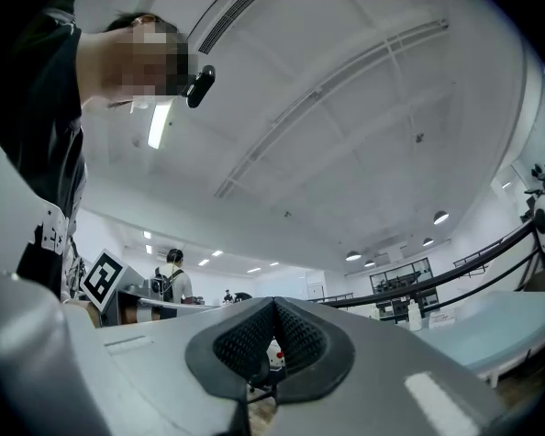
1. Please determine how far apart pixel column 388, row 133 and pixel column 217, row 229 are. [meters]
4.388
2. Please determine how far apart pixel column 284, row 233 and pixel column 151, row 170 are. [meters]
4.058
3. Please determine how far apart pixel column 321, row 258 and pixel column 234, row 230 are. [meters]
3.852
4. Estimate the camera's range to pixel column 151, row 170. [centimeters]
259.5
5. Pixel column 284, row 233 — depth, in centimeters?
443.1
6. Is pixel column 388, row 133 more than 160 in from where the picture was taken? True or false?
False.
